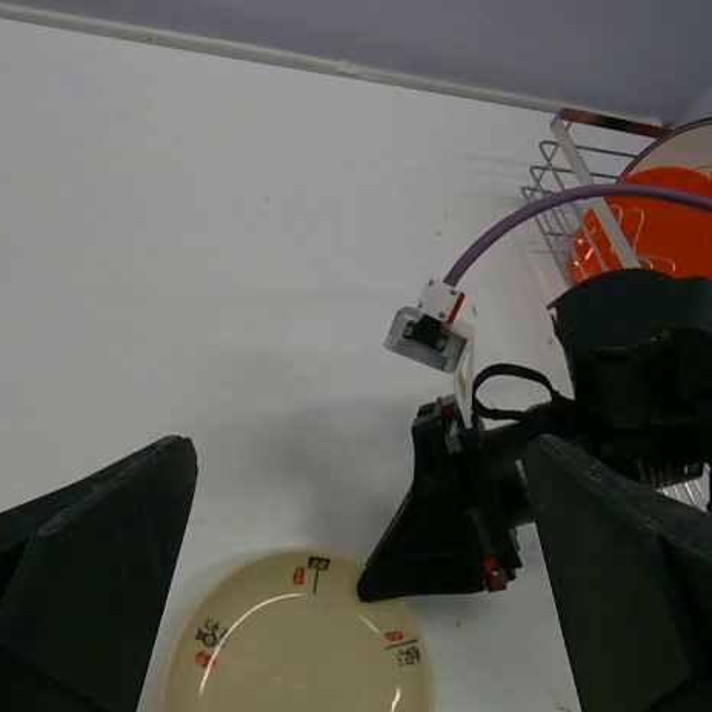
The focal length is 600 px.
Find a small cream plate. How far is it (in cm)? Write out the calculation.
Location: (282, 654)
Edge pixels: (177, 643), (423, 643)
Apparent span = 423 - 177 = 246 px
Actual span ≈ 14.4 cm
Depth = focal length × actual span / apparent span = 600 × 14.4 / 246 = 35.1 cm
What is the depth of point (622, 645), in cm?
9.4
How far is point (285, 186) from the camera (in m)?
0.529
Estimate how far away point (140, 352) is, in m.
0.399
